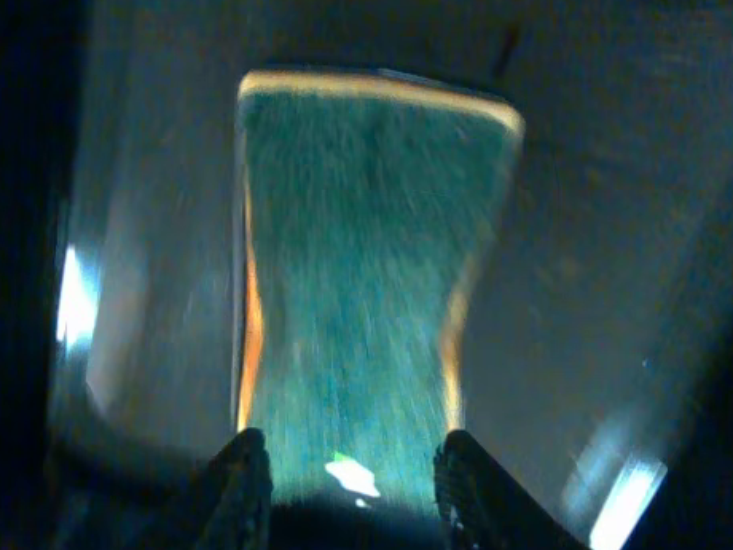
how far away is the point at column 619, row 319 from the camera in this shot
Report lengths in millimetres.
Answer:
140 millimetres
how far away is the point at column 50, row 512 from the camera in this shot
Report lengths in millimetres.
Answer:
155 millimetres
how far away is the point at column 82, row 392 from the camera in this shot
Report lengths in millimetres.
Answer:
146 millimetres
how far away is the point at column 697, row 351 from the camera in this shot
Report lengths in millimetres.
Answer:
143 millimetres
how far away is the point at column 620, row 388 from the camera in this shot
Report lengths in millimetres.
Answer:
147 millimetres
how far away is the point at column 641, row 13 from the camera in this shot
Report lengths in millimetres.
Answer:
116 millimetres
